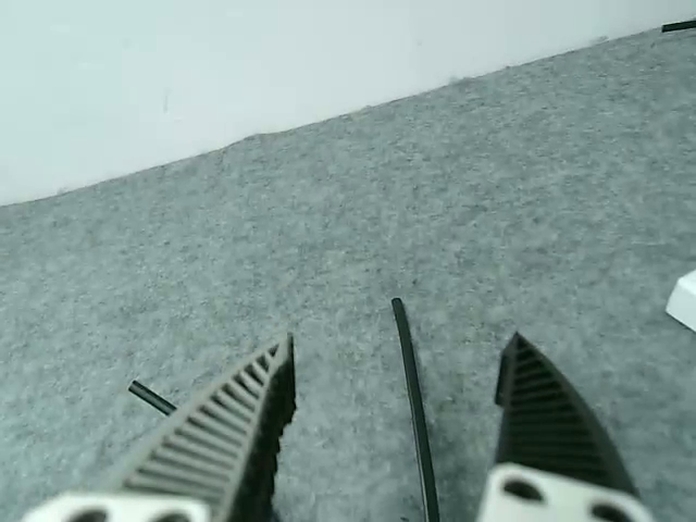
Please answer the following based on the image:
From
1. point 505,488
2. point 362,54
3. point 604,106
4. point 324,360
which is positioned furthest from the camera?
point 362,54

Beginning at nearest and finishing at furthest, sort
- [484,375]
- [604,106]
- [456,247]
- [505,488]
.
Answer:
[505,488]
[484,375]
[456,247]
[604,106]

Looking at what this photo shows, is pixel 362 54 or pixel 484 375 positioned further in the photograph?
pixel 362 54

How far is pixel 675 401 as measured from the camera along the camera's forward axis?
19.3cm

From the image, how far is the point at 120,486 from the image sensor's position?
0.251ft

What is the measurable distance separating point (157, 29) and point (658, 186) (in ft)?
1.226

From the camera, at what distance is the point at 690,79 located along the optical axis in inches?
13.55

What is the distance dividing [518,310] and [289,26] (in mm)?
295

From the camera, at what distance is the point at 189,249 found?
0.356m

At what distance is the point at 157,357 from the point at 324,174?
0.598 ft

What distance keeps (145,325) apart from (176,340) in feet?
0.106

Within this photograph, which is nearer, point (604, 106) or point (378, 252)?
point (378, 252)

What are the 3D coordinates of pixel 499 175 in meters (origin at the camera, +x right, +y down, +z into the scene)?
(0.101, -0.056, 0.324)

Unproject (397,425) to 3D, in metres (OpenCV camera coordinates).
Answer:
(0.023, 0.072, 0.216)

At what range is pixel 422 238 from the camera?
0.300 metres

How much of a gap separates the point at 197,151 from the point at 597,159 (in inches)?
13.24

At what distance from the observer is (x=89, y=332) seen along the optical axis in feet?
1.042

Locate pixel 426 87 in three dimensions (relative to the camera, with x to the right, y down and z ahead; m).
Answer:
(0.072, -0.154, 0.437)

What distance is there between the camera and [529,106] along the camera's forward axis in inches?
14.77

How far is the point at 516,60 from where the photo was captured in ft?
1.400

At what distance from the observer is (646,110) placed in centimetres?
33.3

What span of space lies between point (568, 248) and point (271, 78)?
28.7cm

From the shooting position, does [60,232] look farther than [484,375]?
Yes
